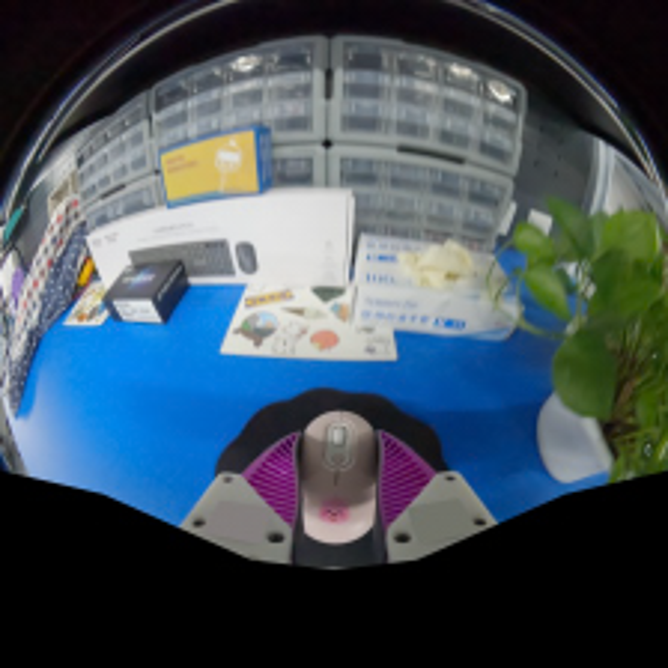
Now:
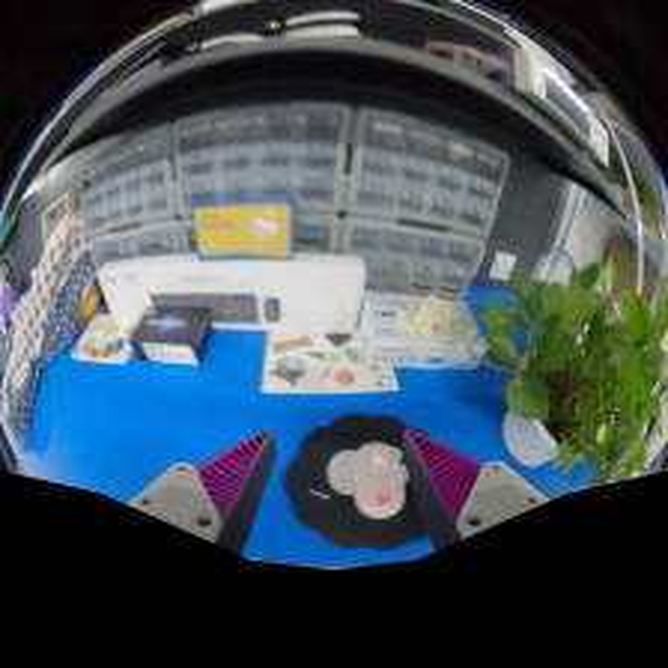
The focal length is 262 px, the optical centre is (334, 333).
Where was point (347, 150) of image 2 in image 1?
[325, 75]
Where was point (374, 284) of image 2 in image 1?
[375, 228]
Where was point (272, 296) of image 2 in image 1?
[245, 241]
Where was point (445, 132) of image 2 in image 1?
[442, 55]
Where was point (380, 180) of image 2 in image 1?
[368, 103]
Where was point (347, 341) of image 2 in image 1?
[338, 296]
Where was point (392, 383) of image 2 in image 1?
[388, 349]
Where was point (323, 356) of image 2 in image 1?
[303, 312]
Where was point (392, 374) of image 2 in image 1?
[390, 338]
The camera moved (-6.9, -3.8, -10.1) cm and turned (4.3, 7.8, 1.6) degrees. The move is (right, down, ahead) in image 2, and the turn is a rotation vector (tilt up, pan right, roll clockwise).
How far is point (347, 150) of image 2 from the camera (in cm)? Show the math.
Match in image 1: (325, 75)
Lens distortion: too large to triangulate
Estimated depth: about 31.9 cm
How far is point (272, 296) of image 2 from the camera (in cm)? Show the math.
Match in image 1: (245, 241)
Lens distortion: too large to triangulate
Estimated depth: about 42.0 cm
